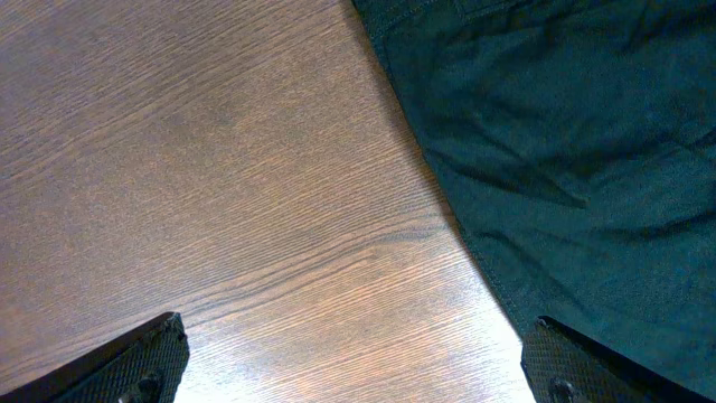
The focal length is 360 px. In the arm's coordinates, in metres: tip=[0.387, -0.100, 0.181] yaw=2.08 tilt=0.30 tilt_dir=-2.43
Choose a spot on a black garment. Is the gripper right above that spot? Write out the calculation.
Black garment: pixel (555, 91)
Going straight down, the gripper lands at: (371, 212)
Offset right in the image ≈ 0.125 m
Offset up in the image ≈ 0.088 m
Image right, in the arm's axes = (cos(yaw), sin(yaw)) = (cos(2.08), sin(2.08)) = (-0.487, 0.873)
Image up, in the arm's axes = (-sin(yaw), cos(yaw)) = (-0.873, -0.487)
Move = offset right · image right + offset up · image up = 0.125 · (-0.487, 0.873) + 0.088 · (-0.873, -0.487) = (-0.138, 0.066) m
New position = tip + move = (0.387, -0.100) + (-0.138, 0.066) = (0.249, -0.034) m
Length of the move = √((-0.138)² + 0.066²) = 0.153 m
Lined up (within 0.02 m)? 0.153 ≥ 0.02, so no
